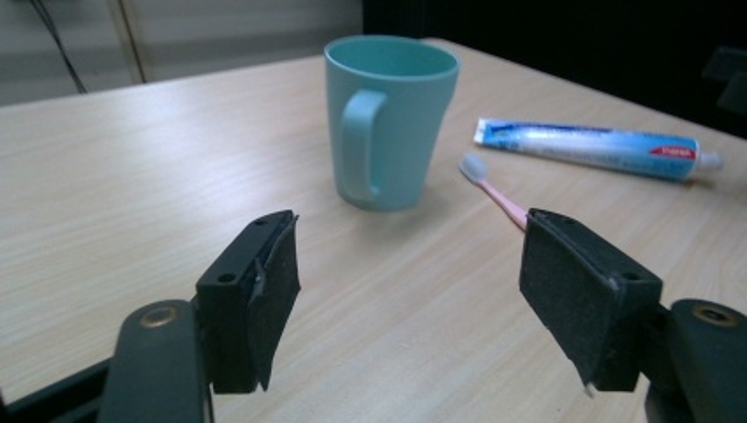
Where, right or left, would the toothpaste tube be in a top-bottom flipped copy of the picture?
Answer: right
Which way should a wrist camera swing, right or left, to re-center its view from the toothpaste tube to the mug?
Answer: left
